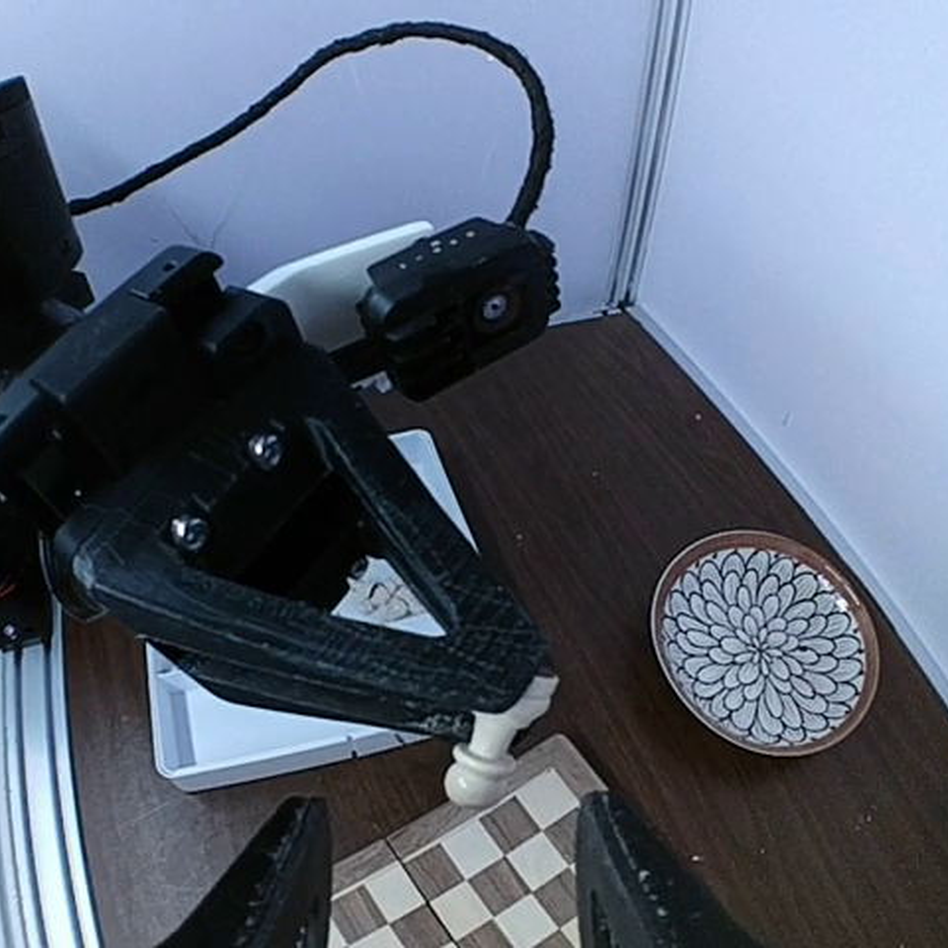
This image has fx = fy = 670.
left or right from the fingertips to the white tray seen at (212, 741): Left.
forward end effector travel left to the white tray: 10.5 inches.
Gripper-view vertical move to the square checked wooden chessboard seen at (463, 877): Down.
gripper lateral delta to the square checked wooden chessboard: 0.4 inches right.
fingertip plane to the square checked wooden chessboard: 6.8 inches.
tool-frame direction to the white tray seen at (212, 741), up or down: Down.
